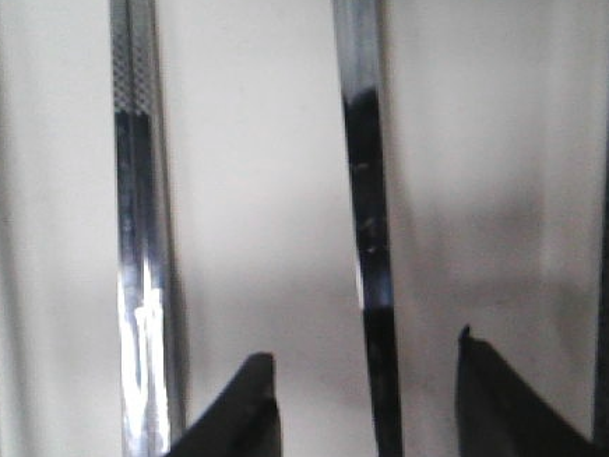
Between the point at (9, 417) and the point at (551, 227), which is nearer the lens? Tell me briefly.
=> Closer: the point at (551, 227)
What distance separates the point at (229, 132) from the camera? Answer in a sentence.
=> The depth is 0.143 metres.
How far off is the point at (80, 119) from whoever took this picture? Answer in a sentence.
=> It's 0.148 metres away.
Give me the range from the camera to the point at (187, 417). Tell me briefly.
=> 0.153 metres, roughly.
